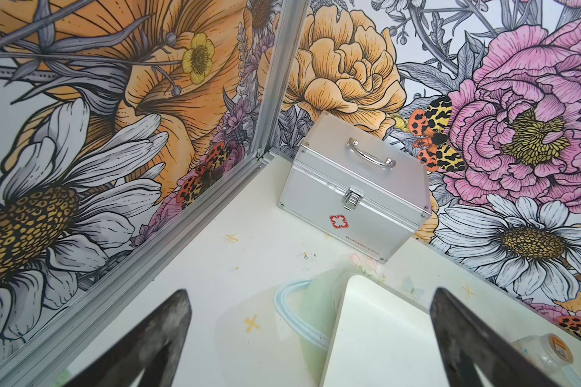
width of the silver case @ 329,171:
9.7 inches.
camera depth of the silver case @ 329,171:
17.0 inches.
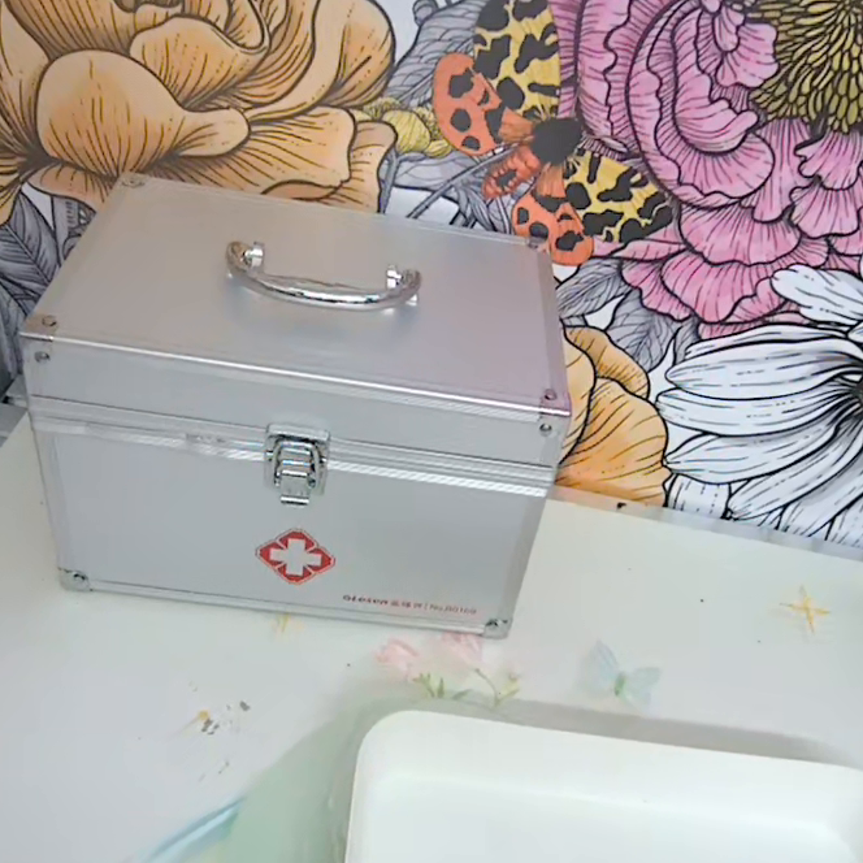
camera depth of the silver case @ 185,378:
15.7 inches.
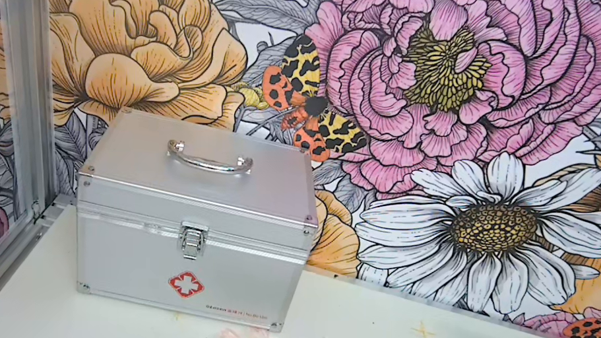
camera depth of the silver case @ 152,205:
18.1 inches.
